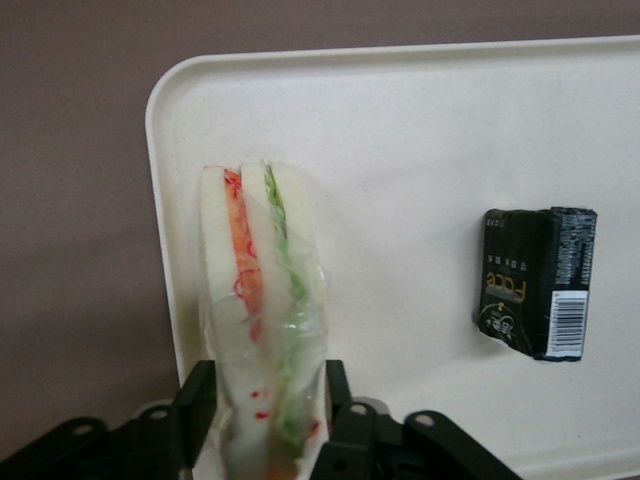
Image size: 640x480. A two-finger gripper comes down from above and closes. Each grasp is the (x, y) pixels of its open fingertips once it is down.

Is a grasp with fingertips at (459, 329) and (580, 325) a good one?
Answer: Yes

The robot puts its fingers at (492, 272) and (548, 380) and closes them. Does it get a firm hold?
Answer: No

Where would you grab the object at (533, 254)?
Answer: [[508, 354], [535, 194]]

